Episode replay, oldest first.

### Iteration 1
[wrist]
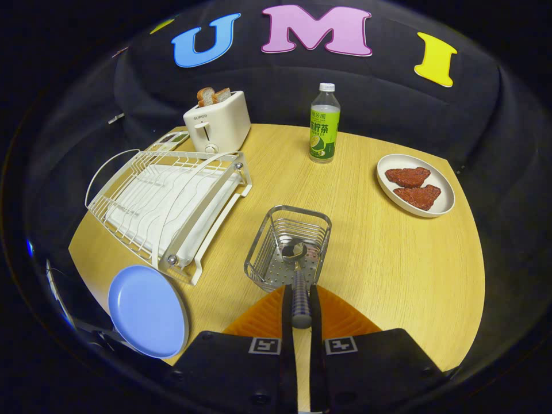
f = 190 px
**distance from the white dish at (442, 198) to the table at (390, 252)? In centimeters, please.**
22.4

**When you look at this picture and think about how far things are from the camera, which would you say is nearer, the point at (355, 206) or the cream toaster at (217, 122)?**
point at (355, 206)


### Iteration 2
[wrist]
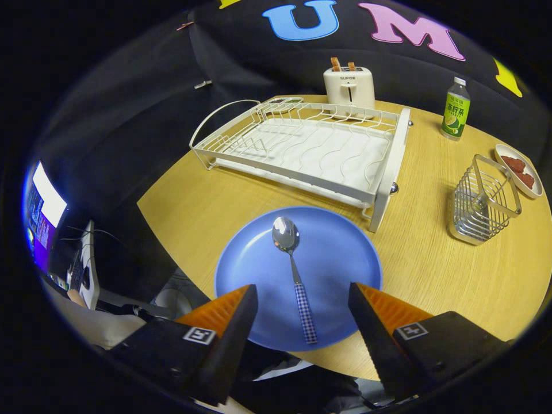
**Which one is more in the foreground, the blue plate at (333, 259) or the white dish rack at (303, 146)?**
blue plate

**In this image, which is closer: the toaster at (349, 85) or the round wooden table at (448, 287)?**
round wooden table

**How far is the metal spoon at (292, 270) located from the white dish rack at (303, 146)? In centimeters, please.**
28.7

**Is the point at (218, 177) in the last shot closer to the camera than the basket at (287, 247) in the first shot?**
No.

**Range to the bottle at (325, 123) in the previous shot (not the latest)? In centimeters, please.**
32.9

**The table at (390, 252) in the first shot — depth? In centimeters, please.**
25.5

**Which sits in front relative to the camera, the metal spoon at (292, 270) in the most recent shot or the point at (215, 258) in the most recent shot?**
metal spoon at (292, 270) in the most recent shot

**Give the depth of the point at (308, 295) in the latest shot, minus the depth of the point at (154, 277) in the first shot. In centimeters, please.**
-6.0

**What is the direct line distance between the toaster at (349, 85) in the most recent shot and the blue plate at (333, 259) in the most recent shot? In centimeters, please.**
41.5

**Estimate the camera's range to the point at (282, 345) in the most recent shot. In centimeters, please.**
14.2

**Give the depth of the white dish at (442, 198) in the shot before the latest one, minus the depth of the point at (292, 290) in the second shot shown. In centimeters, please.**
10.0

